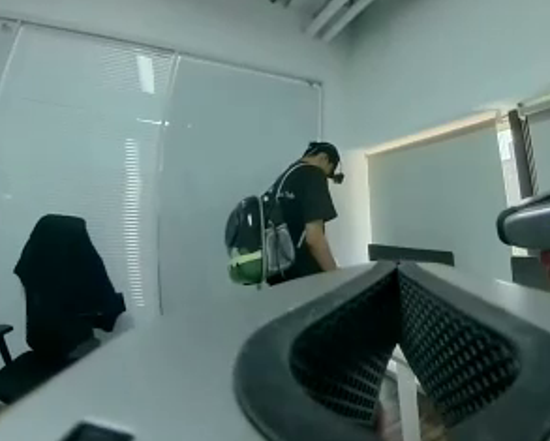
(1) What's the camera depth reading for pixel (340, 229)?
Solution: 2.29 m, roughly.
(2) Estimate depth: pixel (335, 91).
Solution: 2.23 m, roughly.
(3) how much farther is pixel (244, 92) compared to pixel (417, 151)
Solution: by 0.29 m
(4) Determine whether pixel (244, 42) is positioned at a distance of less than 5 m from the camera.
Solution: Yes
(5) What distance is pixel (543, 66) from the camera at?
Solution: It's roughly 0.75 m from the lens.
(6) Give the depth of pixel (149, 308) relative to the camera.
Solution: Around 1.89 m.
